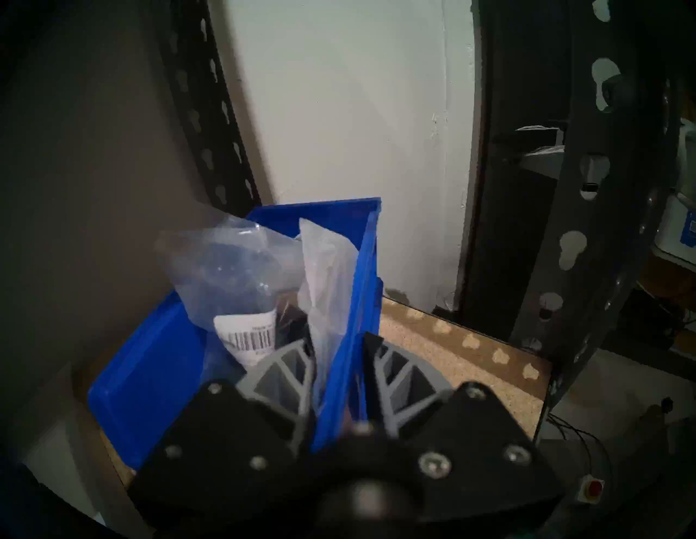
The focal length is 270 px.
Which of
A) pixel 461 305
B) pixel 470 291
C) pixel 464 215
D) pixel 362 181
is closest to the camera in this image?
pixel 362 181

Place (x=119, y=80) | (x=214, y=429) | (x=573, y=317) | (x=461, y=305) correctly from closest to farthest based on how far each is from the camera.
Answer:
(x=214, y=429), (x=573, y=317), (x=119, y=80), (x=461, y=305)

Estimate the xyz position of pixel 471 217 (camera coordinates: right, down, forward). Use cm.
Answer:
(40.1, -16.1, 82.3)

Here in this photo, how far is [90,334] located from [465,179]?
893 mm

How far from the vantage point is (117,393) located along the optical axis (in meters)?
0.092

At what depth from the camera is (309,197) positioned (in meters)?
0.393

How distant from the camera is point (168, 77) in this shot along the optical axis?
0.651 ft

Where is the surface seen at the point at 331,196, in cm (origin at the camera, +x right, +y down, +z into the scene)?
(-2.4, -11.7, 43.1)

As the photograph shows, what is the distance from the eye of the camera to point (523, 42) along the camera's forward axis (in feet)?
1.521

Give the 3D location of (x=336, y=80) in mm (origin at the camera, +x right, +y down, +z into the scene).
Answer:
(-14, -279, 367)

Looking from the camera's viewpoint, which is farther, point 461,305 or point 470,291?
point 461,305

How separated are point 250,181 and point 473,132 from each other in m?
0.679

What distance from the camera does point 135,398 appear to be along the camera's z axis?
0.331 feet

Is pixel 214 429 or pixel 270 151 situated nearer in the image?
pixel 214 429

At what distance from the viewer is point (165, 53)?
18.6 cm

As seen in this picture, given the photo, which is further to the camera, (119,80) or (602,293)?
(119,80)

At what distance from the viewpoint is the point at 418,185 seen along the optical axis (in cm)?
66.9

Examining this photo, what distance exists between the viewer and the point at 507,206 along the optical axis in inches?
27.81

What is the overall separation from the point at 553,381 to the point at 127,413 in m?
0.225

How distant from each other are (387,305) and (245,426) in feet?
0.518

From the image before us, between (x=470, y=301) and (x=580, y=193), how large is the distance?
95.8cm

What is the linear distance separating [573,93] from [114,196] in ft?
1.044

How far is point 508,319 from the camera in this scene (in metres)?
0.905
